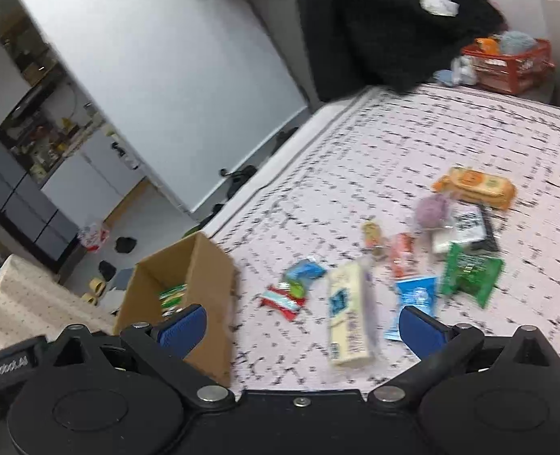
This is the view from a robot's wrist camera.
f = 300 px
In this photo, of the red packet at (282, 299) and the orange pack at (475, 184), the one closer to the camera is the orange pack.
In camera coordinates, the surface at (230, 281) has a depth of 406 mm.
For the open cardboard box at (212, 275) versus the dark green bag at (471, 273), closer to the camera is the dark green bag.
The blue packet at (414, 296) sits 250 mm from the camera.
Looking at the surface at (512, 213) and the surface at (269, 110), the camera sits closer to the surface at (512, 213).
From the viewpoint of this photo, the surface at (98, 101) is 1056 mm away.
